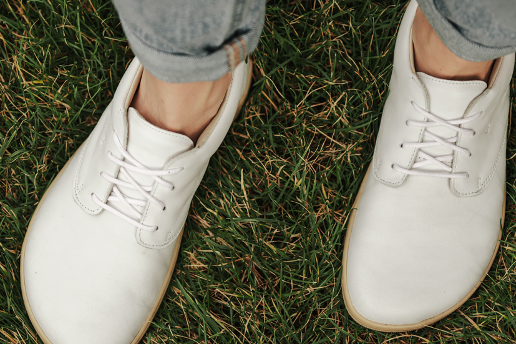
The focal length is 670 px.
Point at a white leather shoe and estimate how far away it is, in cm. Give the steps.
Position in the image: (429, 196)
Edges: (395, 330), (417, 4)
Size in pixels = √((417 − 395)² + (330 − 4)²) = 327 px
Actual size ≈ 22.0 cm
Distance from the camera = focal length × actual size / size in pixels = 670 × 22.0 / 327 = 45.1 cm
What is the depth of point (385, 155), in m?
0.453
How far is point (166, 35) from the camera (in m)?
0.307
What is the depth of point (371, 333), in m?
0.466
